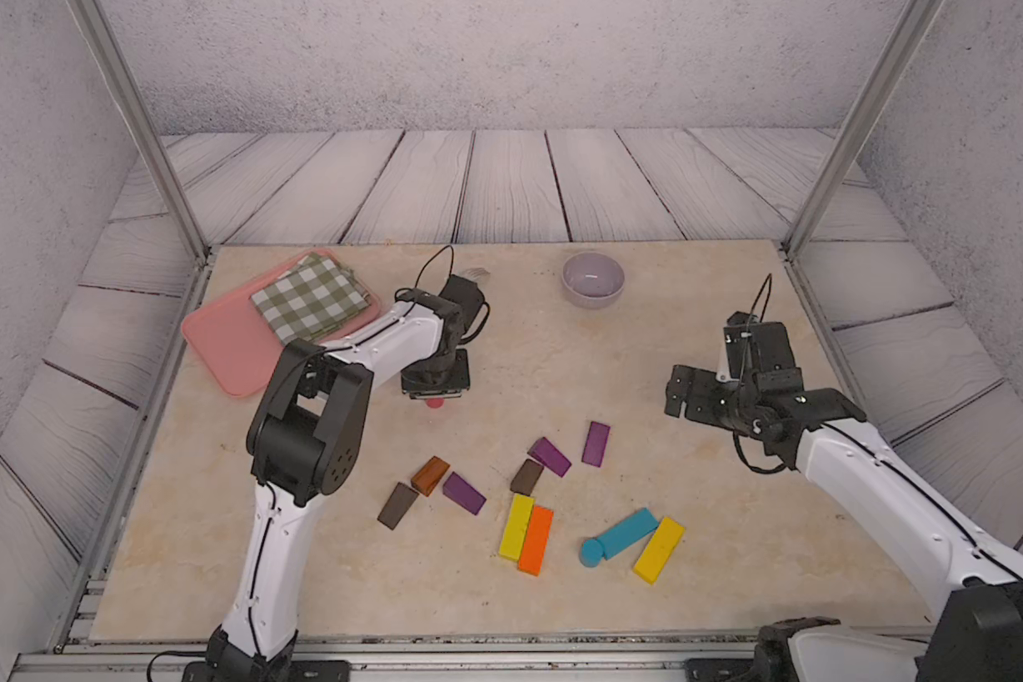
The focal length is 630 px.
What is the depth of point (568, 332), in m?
1.11
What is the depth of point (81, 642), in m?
0.81
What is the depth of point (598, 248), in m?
1.25
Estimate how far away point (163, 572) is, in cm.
85.0
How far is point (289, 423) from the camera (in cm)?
59.5
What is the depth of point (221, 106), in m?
1.04
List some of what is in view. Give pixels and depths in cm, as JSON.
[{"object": "purple block", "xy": [594, 452], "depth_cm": 94.9}, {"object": "green checkered cloth", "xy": [316, 291], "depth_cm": 115.7}, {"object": "yellow long block", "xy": [657, 550], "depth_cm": 85.1}, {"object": "lilac bowl", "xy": [592, 281], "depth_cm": 113.9}, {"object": "orange long block", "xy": [541, 521], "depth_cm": 88.5}, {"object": "teal cylinder block", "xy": [634, 529], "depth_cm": 87.8}]
